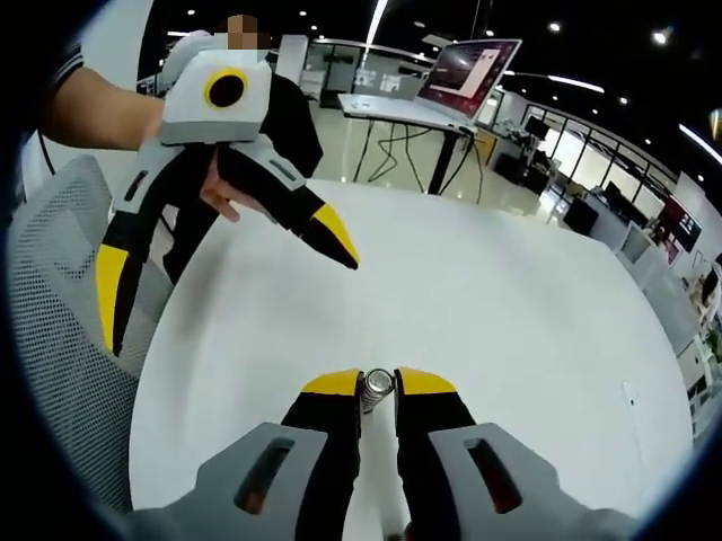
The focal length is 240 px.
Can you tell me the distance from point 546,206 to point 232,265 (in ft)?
16.569

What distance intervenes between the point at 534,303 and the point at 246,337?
0.339 meters

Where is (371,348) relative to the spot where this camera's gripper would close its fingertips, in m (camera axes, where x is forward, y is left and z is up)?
(0.064, 0.003, -0.005)

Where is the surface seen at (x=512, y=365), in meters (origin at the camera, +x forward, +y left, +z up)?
(0.193, -0.141, -0.097)

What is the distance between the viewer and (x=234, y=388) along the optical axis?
139 mm

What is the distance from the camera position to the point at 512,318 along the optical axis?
242 millimetres

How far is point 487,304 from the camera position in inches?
9.94

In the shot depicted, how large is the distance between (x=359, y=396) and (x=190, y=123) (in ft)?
0.578

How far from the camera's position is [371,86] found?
4.062 meters

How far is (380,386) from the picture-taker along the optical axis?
11.6 cm

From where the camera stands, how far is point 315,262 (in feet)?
0.831

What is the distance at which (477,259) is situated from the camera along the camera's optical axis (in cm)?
31.6

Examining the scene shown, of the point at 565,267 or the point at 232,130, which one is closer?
the point at 232,130

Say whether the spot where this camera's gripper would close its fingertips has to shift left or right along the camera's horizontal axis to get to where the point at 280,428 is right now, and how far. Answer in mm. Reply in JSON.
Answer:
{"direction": "left", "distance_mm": 31}

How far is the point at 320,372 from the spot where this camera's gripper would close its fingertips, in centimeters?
6.0

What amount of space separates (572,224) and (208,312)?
499.5 cm

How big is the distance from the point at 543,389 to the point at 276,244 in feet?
1.100

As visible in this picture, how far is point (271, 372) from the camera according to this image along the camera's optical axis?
15.6cm

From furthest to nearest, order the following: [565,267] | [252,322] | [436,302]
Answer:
[565,267]
[436,302]
[252,322]

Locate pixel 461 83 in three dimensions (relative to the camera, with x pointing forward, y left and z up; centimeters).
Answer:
(39.8, -20.9, 42.1)

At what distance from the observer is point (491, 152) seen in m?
3.980

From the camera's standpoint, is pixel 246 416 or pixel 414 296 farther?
pixel 414 296

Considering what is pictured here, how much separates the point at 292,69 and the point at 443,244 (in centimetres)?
578.2

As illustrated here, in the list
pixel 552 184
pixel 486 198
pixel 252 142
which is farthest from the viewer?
pixel 552 184

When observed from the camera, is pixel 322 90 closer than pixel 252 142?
No

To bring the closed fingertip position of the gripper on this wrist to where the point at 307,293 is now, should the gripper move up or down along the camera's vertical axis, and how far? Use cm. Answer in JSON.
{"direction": "up", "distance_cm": 3.7}

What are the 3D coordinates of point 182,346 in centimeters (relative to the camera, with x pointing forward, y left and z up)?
(14.7, 15.9, -6.6)
